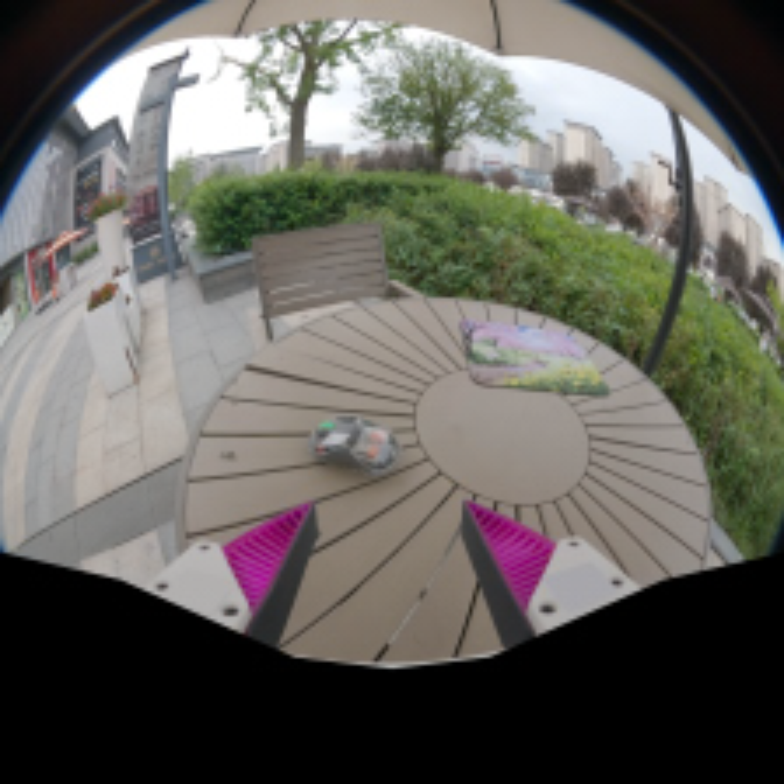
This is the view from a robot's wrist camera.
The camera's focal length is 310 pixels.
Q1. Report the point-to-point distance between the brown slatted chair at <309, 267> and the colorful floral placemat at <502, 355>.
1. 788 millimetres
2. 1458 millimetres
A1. 1

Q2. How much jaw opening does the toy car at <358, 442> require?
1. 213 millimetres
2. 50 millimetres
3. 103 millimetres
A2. 2

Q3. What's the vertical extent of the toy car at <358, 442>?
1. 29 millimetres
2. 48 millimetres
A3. 1

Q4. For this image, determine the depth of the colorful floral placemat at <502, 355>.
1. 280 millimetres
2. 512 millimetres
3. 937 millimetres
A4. 2

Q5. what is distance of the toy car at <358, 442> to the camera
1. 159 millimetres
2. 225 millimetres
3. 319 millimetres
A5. 3

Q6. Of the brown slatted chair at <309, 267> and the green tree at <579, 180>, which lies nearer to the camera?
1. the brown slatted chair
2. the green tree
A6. 1

